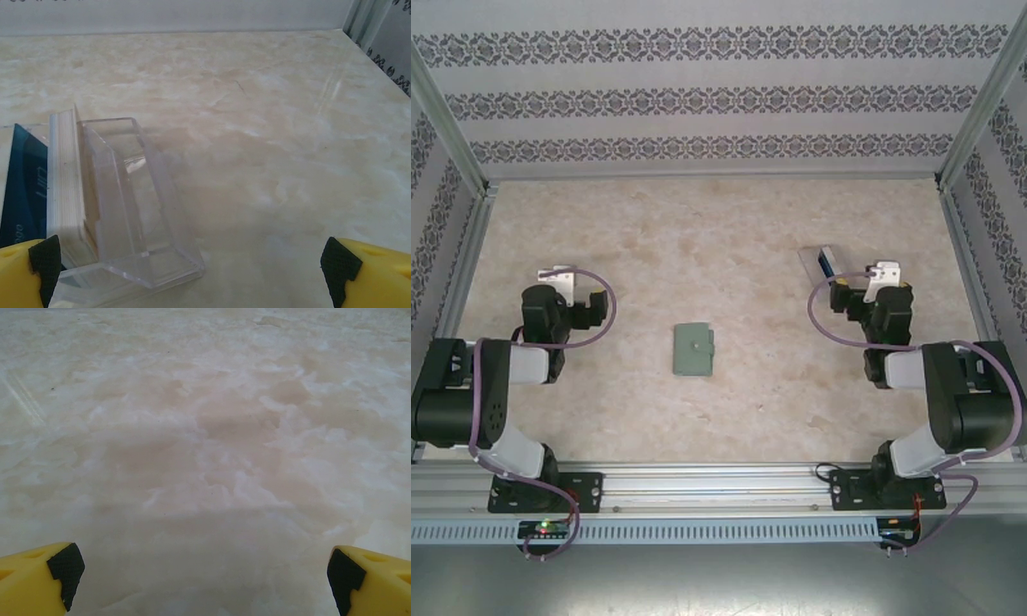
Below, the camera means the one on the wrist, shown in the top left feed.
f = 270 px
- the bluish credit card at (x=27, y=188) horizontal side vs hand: left
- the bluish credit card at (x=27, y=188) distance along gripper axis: 0.036 m
